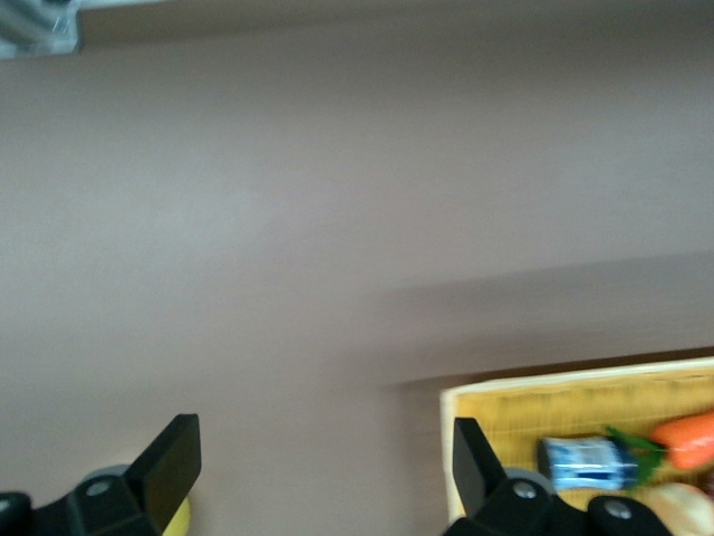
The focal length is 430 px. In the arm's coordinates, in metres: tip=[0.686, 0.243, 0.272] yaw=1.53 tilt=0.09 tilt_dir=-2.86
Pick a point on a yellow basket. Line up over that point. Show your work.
Yellow basket: pixel (571, 404)
Going straight down, the gripper lands at: (354, 319)
Error right in the image: about 0.219 m
Error up in the image: about -0.088 m
Image right, in the arm's axes = (cos(yaw), sin(yaw)) = (cos(1.53), sin(1.53)) = (0.041, 0.999)
Image up, in the arm's axes = (-sin(yaw), cos(yaw)) = (-0.999, 0.041)
Move = error right * image right + error up * image up = 0.219 * (0.041, 0.999) + (-0.088) * (-0.999, 0.041) = (0.097, 0.215) m
New position = tip + move = (0.686, 0.243) + (0.097, 0.215) = (0.783, 0.458) m
Distance to move = sqrt(0.097^2 + 0.215^2) = 0.236 m
Lined up to begin with (within 0.02 m)? 0.236 >= 0.02, so no
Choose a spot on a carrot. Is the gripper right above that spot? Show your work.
Carrot: pixel (687, 438)
Going straight down, the gripper lands at: (354, 319)
Error right in the image: about 0.318 m
Error up in the image: about -0.113 m
Image right, in the arm's axes = (cos(yaw), sin(yaw)) = (cos(1.53), sin(1.53)) = (0.041, 0.999)
Image up, in the arm's axes = (-sin(yaw), cos(yaw)) = (-0.999, 0.041)
Move = error right * image right + error up * image up = 0.318 * (0.041, 0.999) + (-0.113) * (-0.999, 0.041) = (0.126, 0.313) m
New position = tip + move = (0.686, 0.243) + (0.126, 0.313) = (0.812, 0.556) m
Distance to move = sqrt(0.126^2 + 0.313^2) = 0.337 m
Lined up (within 0.02 m)? 0.337 >= 0.02, so no
